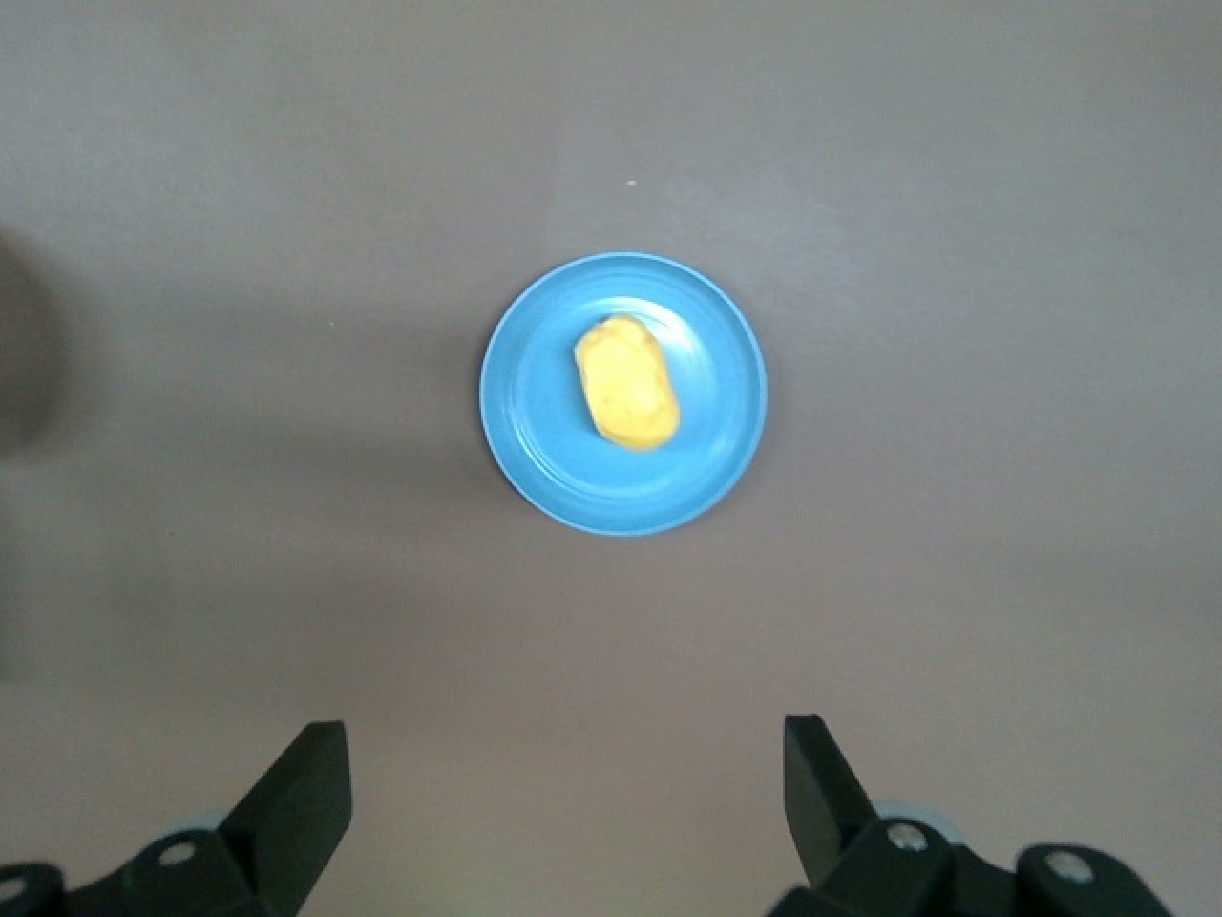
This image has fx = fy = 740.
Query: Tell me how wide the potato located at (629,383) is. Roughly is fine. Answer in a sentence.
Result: To grasp the potato located at (629,383), the gripper must open about 6 centimetres.
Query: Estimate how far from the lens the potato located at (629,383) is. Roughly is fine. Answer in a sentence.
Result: The range from the camera to the potato located at (629,383) is 48 centimetres.
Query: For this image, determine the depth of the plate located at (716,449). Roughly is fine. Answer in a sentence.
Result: In camera coordinates, the plate located at (716,449) has a depth of 53 centimetres.
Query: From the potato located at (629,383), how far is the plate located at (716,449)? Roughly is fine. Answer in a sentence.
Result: Measured point to point, the potato located at (629,383) and the plate located at (716,449) are 9 centimetres apart.
